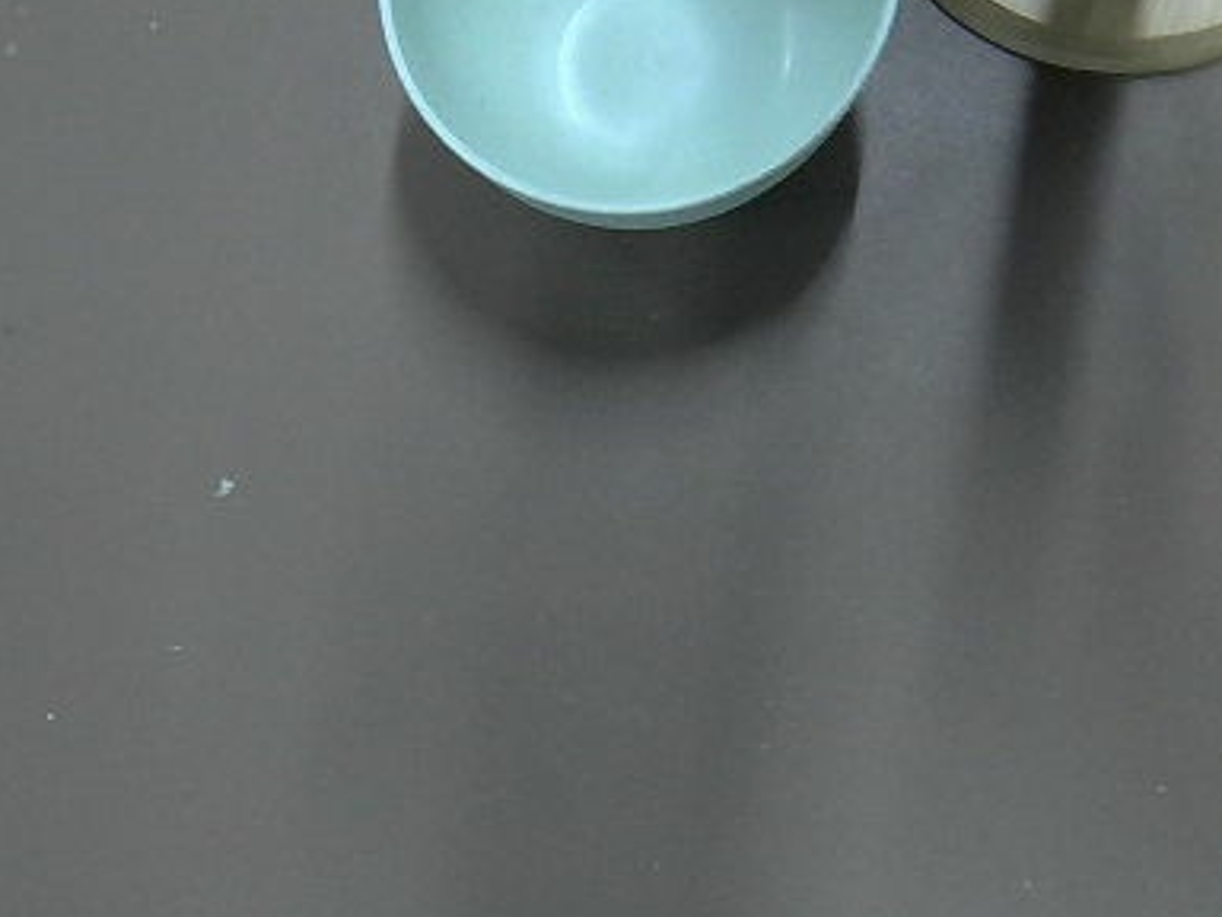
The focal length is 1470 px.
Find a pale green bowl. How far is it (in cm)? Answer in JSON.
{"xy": [631, 20], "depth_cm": 42.4}
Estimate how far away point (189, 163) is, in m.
0.444
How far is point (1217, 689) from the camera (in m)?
0.392
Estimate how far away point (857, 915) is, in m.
0.396
